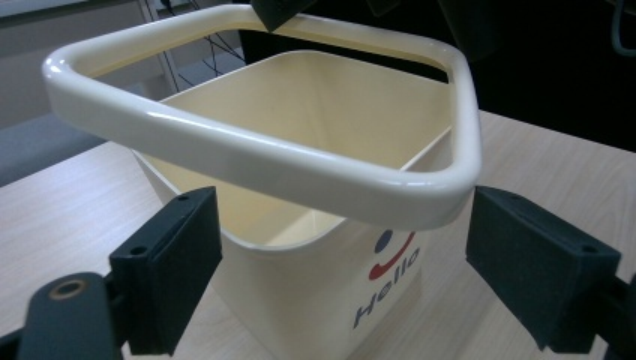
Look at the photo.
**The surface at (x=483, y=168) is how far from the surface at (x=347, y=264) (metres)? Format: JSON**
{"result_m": 0.282}

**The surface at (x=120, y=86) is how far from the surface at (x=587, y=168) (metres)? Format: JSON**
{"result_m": 1.683}

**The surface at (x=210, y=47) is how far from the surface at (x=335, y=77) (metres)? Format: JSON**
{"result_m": 1.611}

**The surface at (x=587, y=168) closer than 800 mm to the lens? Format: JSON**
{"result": true}

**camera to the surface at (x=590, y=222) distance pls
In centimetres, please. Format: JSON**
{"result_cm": 28.7}

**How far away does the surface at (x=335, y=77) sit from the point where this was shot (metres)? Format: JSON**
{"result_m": 0.246}

